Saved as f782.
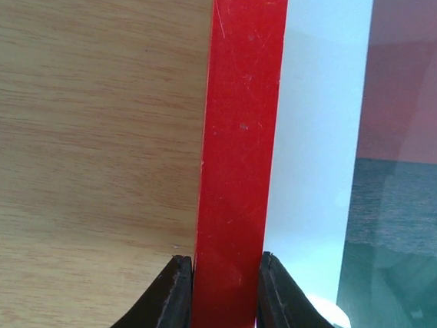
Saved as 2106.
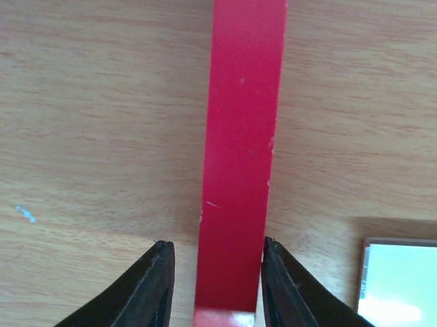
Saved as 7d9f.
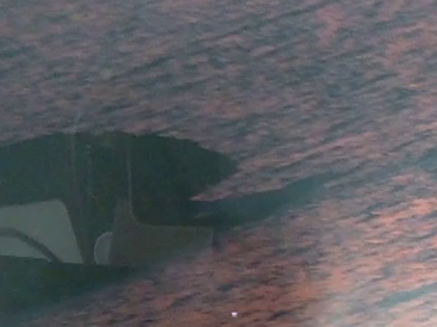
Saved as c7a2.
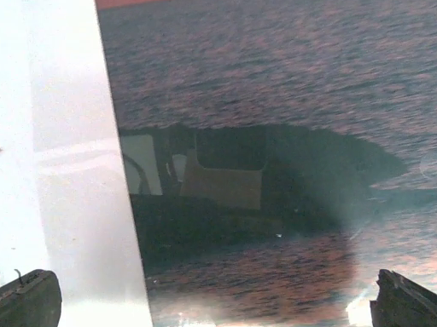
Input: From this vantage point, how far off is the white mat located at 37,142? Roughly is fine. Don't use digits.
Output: eleven centimetres
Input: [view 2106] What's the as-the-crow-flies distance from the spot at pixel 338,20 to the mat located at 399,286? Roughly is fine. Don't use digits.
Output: ten centimetres
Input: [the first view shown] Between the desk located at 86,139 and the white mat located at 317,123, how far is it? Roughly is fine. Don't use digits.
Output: nine centimetres
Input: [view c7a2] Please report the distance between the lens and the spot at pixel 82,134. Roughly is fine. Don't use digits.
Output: eleven centimetres
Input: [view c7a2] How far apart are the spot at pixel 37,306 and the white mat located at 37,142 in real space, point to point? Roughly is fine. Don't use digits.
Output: five centimetres
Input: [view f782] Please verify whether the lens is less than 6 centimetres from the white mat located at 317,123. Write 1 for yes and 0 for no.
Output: 0
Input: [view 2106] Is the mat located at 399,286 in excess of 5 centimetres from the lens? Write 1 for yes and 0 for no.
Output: 1
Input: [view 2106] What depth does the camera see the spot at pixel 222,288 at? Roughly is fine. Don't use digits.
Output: nine centimetres
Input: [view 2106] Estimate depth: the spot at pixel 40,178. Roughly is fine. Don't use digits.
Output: eleven centimetres
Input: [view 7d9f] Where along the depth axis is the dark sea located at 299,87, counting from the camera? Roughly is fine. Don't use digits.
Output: thirteen centimetres
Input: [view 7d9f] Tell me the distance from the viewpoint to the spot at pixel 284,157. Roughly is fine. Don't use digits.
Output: thirteen centimetres
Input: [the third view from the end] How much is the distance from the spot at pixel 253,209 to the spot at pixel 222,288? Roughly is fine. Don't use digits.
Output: three centimetres
